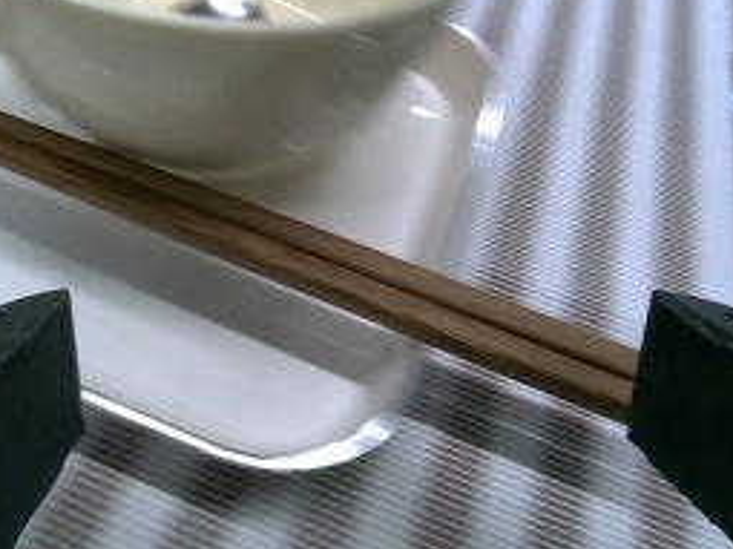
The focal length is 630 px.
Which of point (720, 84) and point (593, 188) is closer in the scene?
point (593, 188)

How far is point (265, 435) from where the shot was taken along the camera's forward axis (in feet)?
0.425

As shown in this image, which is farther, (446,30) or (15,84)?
(446,30)

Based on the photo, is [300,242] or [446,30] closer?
[300,242]

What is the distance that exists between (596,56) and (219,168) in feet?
0.528

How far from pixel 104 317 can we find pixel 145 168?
3.5cm

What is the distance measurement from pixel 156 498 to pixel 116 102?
0.078 metres

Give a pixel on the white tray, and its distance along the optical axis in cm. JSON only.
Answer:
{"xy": [165, 354], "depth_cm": 13.4}

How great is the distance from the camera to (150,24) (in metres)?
0.095

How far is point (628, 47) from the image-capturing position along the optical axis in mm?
243

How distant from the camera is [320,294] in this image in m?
0.128

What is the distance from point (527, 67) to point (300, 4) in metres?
0.084

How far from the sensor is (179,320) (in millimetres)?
140

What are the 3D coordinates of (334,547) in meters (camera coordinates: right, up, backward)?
(-0.006, -0.054, -0.122)

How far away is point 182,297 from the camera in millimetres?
143

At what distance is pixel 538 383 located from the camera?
12.4 cm

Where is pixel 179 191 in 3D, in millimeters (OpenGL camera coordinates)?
(-41, 18, -132)

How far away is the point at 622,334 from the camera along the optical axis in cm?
16.6

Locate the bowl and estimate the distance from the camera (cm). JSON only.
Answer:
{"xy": [208, 35], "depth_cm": 9.7}
